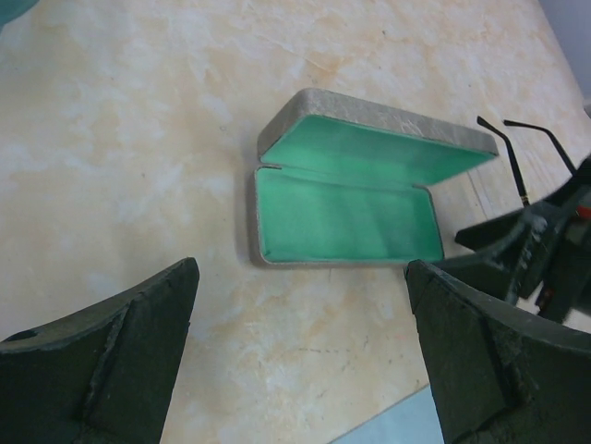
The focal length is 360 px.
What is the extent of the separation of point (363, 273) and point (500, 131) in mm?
289

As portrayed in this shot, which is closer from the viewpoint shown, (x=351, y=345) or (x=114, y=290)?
(x=114, y=290)

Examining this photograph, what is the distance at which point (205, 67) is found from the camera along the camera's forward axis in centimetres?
25.2

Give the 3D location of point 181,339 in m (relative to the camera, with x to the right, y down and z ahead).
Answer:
(-0.043, 0.043, 0.131)

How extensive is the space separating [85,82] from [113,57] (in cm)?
2.6

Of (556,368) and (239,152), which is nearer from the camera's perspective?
(556,368)

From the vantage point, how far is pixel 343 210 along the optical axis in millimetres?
271

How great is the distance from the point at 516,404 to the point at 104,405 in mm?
90

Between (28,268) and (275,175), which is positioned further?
(275,175)

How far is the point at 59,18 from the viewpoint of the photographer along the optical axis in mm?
213

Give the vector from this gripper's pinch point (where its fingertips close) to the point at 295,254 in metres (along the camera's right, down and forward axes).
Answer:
(-0.004, 0.002, 0.092)

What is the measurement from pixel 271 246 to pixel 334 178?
0.075m

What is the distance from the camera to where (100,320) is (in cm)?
8.6

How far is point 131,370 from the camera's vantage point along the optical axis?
0.307 ft

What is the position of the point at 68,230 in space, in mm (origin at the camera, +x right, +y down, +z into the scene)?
(-119, 4, 184)

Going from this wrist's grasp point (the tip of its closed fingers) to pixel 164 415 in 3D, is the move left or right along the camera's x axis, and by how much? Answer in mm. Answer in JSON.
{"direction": "left", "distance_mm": 45}

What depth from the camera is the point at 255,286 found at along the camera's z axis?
22.4cm

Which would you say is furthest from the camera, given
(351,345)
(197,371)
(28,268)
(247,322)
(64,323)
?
(351,345)

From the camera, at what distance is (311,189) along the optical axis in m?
0.262

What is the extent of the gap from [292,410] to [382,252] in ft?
0.423

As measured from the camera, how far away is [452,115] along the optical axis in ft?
1.264

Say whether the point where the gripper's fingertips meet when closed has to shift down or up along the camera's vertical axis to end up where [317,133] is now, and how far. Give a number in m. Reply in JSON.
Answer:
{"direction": "up", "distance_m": 0.069}

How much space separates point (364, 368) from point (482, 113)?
331 millimetres

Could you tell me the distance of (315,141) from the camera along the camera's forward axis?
21.2 centimetres

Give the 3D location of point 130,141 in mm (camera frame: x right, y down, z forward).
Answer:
(-100, -48, 212)

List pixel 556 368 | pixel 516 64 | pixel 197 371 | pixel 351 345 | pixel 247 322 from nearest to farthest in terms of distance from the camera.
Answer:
pixel 556 368
pixel 197 371
pixel 247 322
pixel 351 345
pixel 516 64

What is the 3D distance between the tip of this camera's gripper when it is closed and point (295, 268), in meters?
0.092
